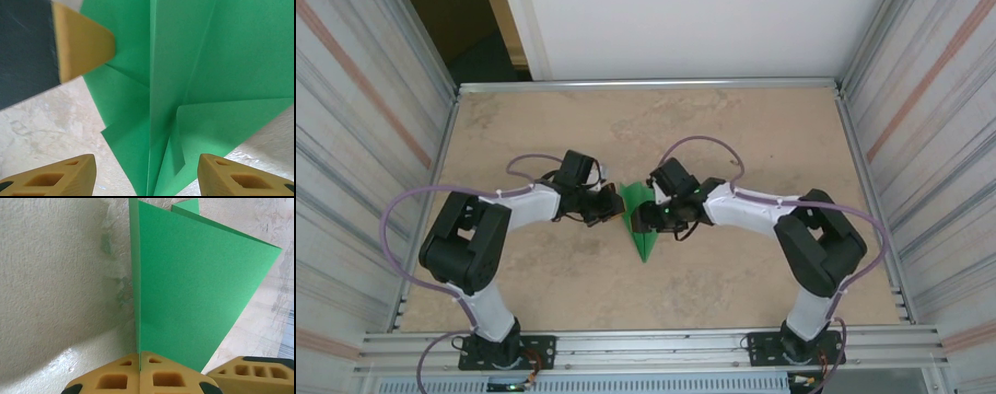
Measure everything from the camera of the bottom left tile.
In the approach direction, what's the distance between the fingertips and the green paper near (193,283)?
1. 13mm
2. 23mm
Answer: 2
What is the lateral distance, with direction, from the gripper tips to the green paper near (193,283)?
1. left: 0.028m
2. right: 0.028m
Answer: 2
